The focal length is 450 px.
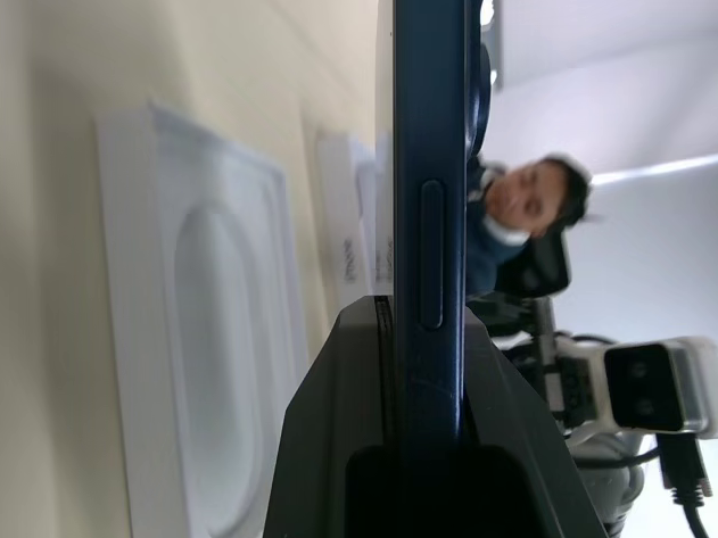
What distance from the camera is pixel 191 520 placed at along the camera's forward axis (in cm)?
15.1

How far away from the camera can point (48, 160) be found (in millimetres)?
123

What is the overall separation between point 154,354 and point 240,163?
0.11m

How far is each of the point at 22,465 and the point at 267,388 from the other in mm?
113

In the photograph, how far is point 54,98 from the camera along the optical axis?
0.13 m

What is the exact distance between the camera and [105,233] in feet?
0.45

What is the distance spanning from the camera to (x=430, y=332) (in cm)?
6.0

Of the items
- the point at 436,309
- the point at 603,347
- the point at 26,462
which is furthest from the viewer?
the point at 603,347

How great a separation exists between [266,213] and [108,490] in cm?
14.4

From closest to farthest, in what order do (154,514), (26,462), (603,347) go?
(26,462), (154,514), (603,347)

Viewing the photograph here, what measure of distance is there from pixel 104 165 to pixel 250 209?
8.4cm

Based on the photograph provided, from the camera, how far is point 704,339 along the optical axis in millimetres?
203

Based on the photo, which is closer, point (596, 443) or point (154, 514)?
point (154, 514)

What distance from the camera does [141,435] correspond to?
0.14m

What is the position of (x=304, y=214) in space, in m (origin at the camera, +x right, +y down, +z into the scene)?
(-0.034, -0.034, 0.279)

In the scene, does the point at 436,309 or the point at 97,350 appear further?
the point at 97,350

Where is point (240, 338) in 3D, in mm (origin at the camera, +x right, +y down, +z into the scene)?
(-52, 31, 198)

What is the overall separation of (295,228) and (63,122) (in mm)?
144

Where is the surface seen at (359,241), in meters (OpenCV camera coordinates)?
(0.000, -0.019, 0.318)

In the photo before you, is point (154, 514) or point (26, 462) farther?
point (154, 514)

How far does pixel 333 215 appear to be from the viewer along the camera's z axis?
1.041ft

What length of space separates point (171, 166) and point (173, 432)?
96 millimetres

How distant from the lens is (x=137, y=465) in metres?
0.14
